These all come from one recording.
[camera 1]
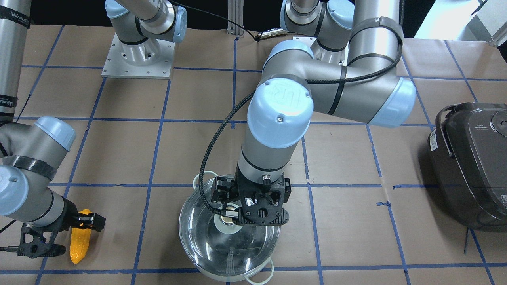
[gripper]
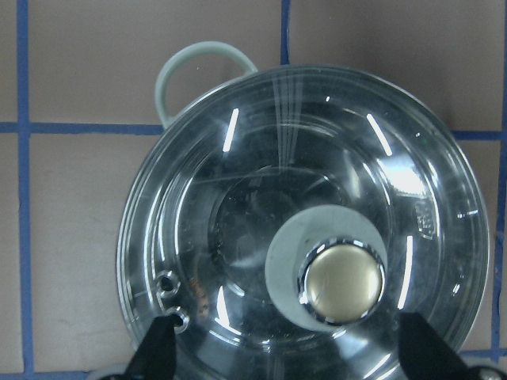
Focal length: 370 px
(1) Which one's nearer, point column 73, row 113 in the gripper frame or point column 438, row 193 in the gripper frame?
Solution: Point column 438, row 193 in the gripper frame is nearer.
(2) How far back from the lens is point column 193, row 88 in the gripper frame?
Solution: Close to 13.8in.
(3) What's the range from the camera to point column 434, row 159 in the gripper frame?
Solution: That's 9.6in.
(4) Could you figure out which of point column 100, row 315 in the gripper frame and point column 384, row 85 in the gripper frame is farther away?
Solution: Point column 100, row 315 in the gripper frame is the more distant one.
